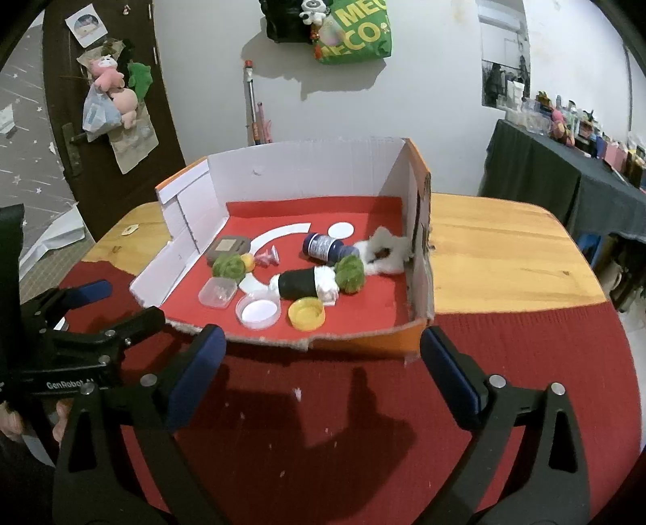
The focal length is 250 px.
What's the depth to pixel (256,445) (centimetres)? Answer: I'd say 13.3 cm.
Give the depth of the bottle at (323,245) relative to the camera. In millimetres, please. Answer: The bottle at (323,245) sits about 254 mm away.
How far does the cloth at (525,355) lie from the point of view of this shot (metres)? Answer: I'd estimate 0.147 m.
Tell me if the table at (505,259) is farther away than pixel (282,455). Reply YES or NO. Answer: YES.
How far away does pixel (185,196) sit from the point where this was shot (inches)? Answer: Estimated at 11.0 in.
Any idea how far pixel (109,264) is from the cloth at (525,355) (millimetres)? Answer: Straight line: 598 mm.
